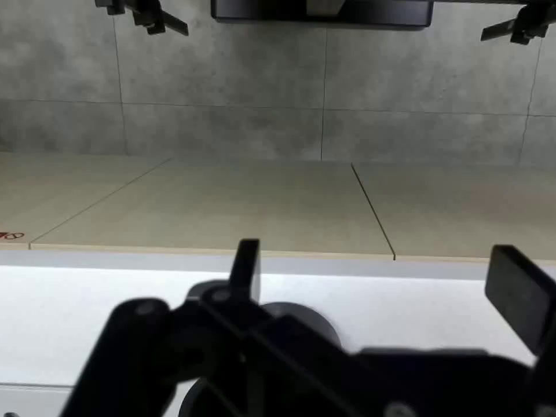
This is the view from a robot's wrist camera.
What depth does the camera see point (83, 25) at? 122.2cm
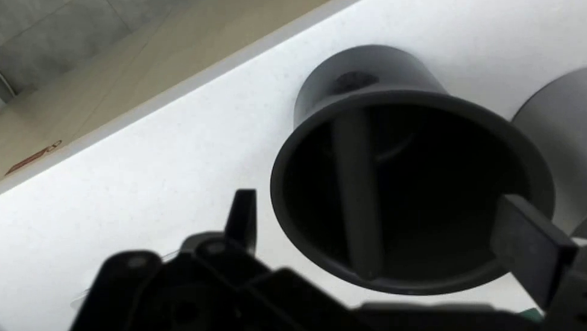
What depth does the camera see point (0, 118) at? 109.7cm
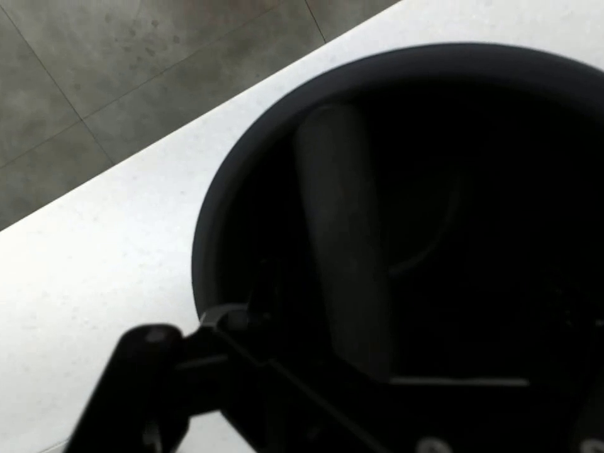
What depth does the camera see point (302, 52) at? 106.8cm
